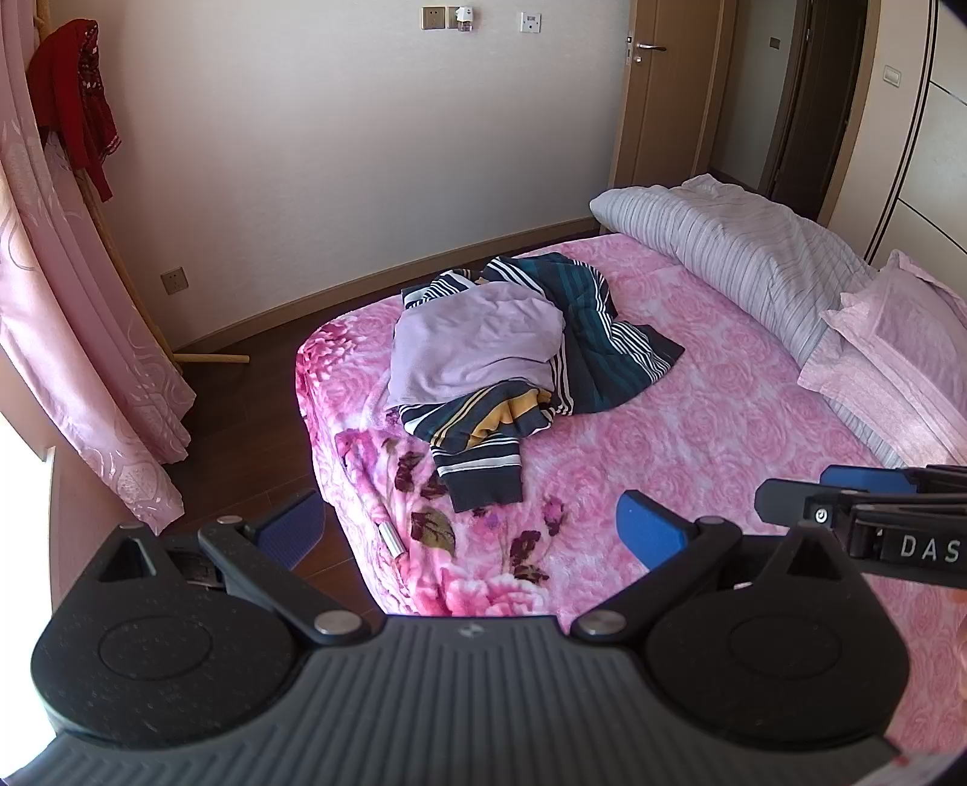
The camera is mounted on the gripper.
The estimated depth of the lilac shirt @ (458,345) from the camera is 679 mm.
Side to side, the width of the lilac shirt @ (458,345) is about 271 mm.
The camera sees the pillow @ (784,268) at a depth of 795 mm.
